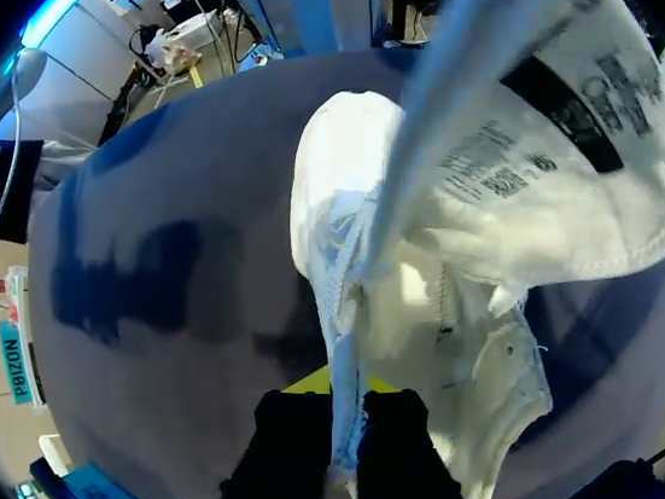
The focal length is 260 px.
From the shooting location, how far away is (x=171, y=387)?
191mm

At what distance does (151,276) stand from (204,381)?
116 millimetres

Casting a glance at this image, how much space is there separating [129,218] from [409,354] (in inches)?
12.46

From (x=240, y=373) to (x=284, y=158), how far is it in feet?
0.593

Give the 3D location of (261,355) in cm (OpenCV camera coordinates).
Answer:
(-5.6, 8.2, 18.2)

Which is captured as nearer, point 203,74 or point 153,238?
point 153,238

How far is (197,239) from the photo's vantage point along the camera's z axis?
20.4 centimetres

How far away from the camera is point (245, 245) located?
195 mm

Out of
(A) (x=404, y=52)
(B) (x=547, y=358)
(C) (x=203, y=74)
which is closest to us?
(B) (x=547, y=358)

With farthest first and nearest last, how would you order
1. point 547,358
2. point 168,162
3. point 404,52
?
point 168,162 > point 404,52 > point 547,358

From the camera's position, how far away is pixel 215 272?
197 millimetres

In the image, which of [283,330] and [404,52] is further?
[404,52]

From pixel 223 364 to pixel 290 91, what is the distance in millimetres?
256

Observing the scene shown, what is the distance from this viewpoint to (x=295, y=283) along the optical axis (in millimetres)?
185

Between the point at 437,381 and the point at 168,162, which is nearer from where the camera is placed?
the point at 437,381

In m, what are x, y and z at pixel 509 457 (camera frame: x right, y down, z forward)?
(0.165, 0.190, 0.132)

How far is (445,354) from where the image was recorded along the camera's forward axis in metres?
0.152

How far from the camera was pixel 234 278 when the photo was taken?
193 mm

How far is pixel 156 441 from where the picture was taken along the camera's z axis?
0.612 feet

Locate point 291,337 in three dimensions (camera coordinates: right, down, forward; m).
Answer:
(-0.031, 0.065, 0.180)

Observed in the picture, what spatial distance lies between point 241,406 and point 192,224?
0.547 ft

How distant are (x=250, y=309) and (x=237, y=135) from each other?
15.9 centimetres

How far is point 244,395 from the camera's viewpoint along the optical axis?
179 millimetres
